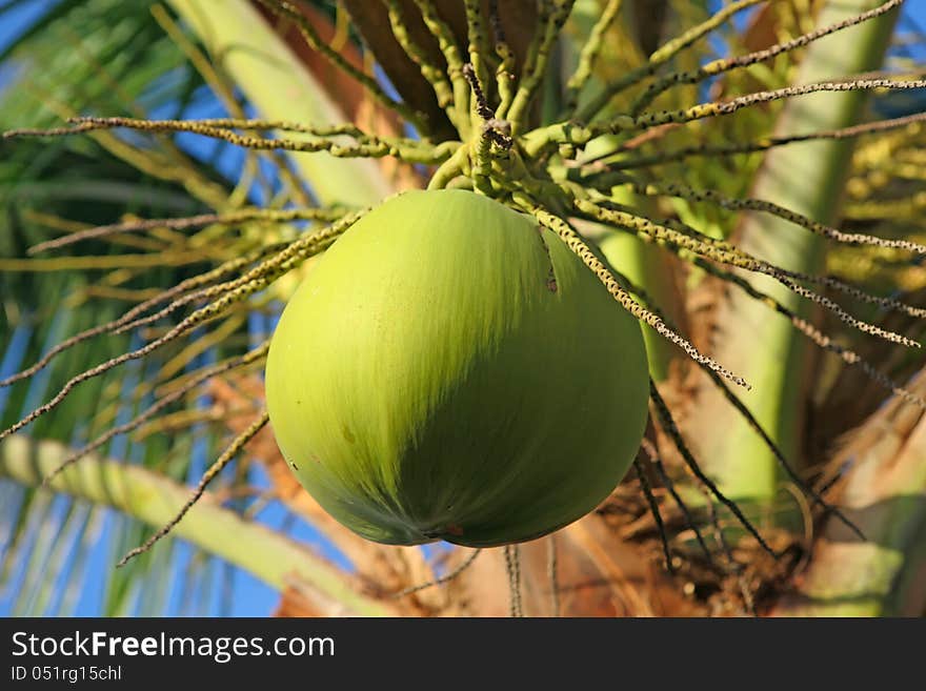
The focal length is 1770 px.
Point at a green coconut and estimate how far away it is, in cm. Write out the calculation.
Position in the image: (456, 377)
Endpoints: (276, 336), (645, 421)
Size in the image = √((645 − 276)² + (421 − 336)²) = 379 px
Physical size ≈ 20.0 cm
Depth = focal length × physical size / size in the image = 1770 × 20.0 / 379 = 93.4 cm
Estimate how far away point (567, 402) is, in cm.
92.6
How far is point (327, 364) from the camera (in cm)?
92.7
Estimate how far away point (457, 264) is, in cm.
92.6
